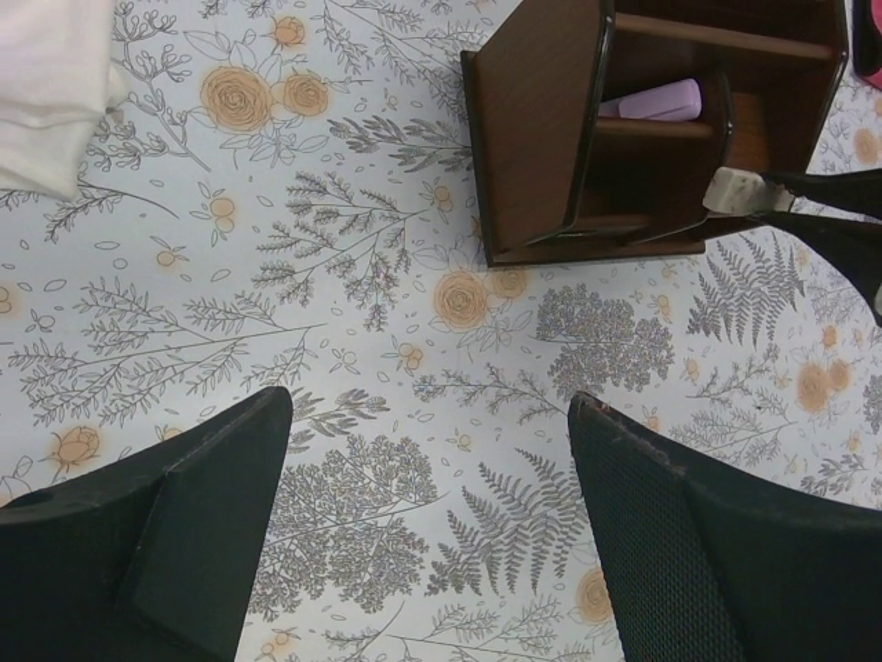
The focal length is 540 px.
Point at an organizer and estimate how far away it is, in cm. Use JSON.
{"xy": [576, 185], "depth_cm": 27.9}
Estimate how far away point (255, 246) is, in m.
0.313
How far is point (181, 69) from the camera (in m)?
0.303
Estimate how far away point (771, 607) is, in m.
0.061
